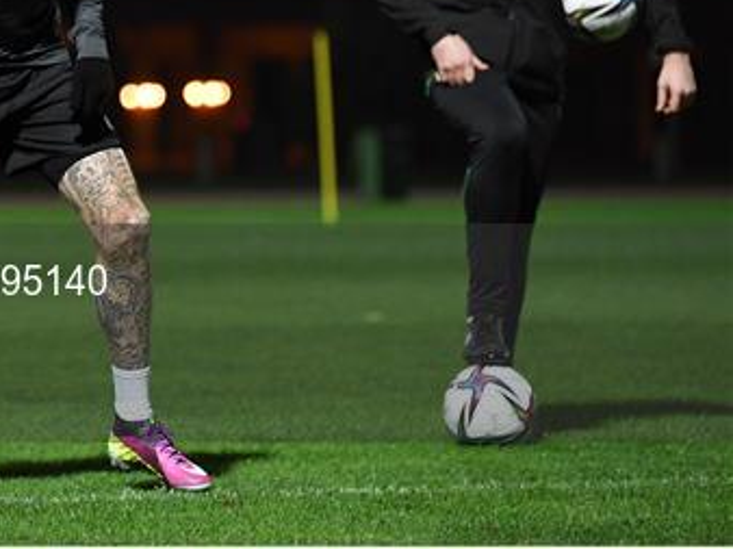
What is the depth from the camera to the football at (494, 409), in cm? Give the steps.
Opposite edges: (442, 404), (535, 403)
Actual size parallel to the image plane ≈ 29.2 cm
Apparent size = √((535 − 442)² + (404 − 403)²) = 93 px
Focal length ≈ 5480 px
Distance = focal length × actual size ÷ apparent size = 5480 × 29.2 ÷ 93 = 1720.6 cm
